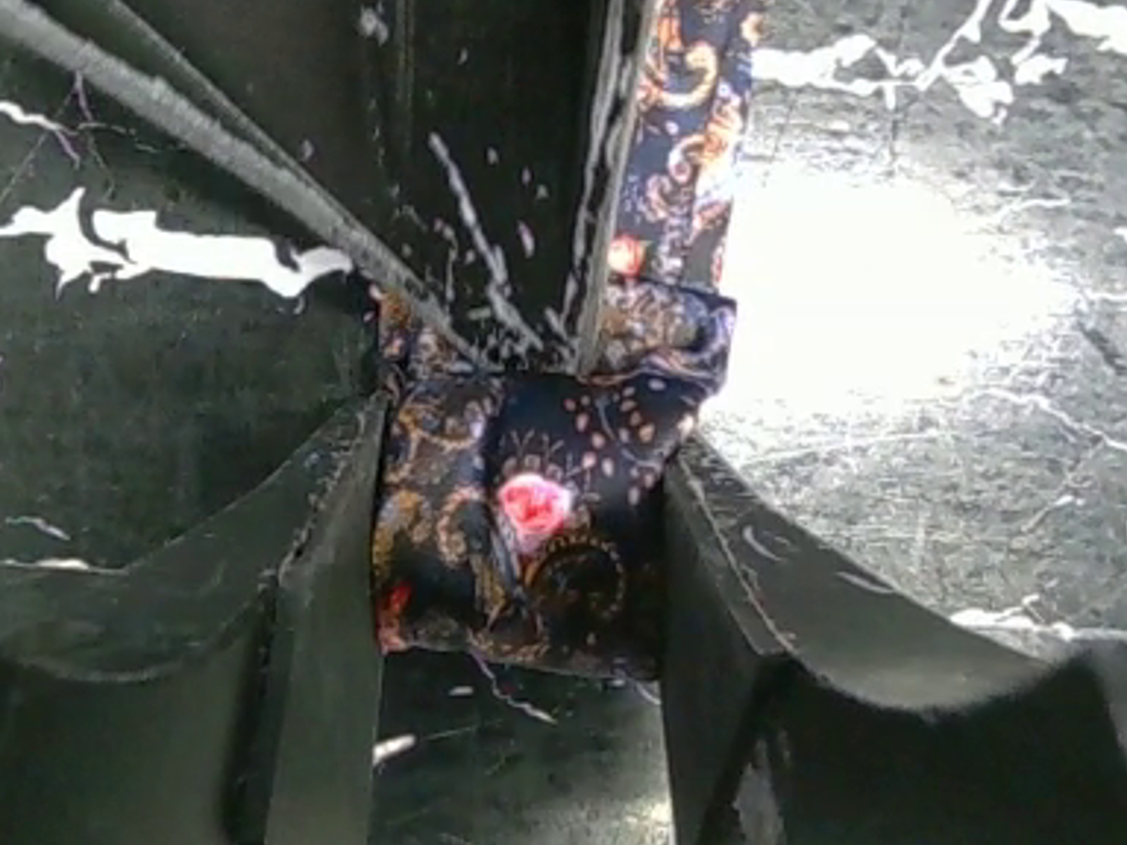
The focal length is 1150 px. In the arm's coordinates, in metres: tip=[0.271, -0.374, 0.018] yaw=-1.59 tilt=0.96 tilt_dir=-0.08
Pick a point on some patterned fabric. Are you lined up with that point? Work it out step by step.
Patterned fabric: pixel (518, 547)
Where the gripper would land, going straight down: (529, 440)
Gap right in the image ≈ -0.003 m
Gap up in the image ≈ -0.011 m
Image right, in the arm's axes = (cos(yaw), sin(yaw)) = (cos(-1.59), sin(-1.59)) = (-0.019, -1.000)
Image up, in the arm's axes = (-sin(yaw), cos(yaw)) = (1.000, -0.019)
Move = gap right × image right + gap up × image up = -0.003 × (-0.019, -1.000) + (-0.011) × (1.000, -0.019) = (-0.011, 0.003) m
Goal = tip + move = (0.271, -0.374) + (-0.011, 0.003) = (0.260, -0.371) m
Distance to move = √((-0.011)² + 0.003²) = 0.011 m
Lined up (within 0.02 m)? 0.011 < 0.02, so yes
